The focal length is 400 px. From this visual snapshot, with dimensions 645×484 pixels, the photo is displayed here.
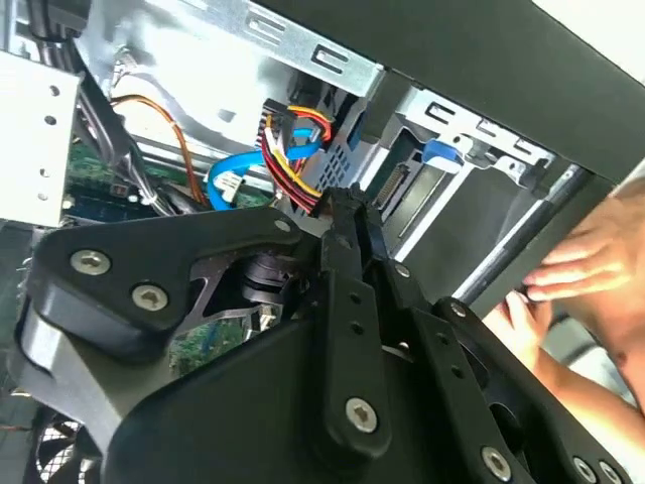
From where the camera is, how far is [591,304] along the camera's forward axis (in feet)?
2.270

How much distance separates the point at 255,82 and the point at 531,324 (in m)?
0.405

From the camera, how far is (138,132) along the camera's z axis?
284 millimetres

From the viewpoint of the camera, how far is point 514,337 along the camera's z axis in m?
0.481

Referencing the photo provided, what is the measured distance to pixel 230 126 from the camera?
30.5cm

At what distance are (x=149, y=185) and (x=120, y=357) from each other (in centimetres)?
18.6

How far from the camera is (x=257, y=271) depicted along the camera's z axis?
4.31 inches

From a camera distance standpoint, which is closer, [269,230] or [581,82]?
[269,230]

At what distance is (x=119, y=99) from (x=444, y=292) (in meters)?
0.233

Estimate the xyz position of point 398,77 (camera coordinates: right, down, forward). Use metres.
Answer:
(0.026, -0.055, 0.134)

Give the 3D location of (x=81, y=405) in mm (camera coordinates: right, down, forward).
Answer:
(-40, 28, 66)

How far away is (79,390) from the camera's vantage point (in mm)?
65

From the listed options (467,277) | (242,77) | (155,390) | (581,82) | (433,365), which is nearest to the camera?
(155,390)

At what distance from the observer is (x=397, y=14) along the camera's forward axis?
0.387 ft

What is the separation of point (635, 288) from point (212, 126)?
0.677m

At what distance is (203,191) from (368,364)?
0.755ft

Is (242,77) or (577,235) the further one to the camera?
(577,235)

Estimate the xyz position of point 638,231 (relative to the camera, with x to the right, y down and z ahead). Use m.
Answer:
(0.338, -0.009, 0.420)

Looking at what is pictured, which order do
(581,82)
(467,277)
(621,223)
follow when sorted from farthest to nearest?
(621,223), (467,277), (581,82)

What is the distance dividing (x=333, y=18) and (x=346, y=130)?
0.103 metres

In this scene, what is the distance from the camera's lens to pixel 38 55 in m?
0.137

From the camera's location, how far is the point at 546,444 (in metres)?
0.083
